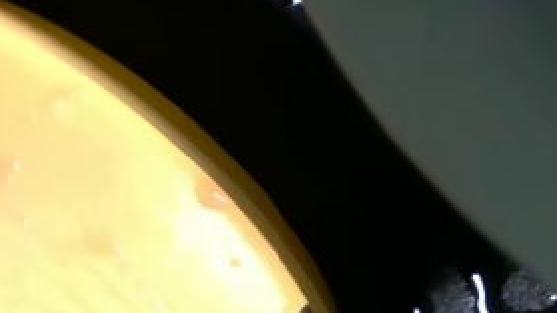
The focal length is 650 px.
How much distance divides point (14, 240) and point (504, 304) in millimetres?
83

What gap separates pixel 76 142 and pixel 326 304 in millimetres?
47

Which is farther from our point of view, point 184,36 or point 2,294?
point 2,294

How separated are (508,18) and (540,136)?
1.6 centimetres

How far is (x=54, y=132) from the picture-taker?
10.6 centimetres

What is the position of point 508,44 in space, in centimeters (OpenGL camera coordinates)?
(3.0, 1.5, -8.2)

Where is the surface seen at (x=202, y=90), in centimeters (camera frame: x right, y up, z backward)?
(-1.1, 1.0, -9.8)

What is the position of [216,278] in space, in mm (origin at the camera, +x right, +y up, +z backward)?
(-10, -19, -107)

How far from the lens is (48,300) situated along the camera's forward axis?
0.12 meters

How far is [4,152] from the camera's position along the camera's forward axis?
4.36 inches

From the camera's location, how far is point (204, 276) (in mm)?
108

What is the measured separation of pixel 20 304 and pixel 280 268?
0.05 meters

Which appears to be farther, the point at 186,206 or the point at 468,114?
the point at 186,206

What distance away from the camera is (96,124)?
4.07 inches

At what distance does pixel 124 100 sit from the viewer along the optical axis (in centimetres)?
10.1

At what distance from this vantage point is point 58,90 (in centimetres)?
10.3

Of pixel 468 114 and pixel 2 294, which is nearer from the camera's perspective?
pixel 468 114

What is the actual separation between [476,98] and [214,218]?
44 mm

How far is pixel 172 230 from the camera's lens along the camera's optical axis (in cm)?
10.7

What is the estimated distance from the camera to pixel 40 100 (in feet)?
0.34
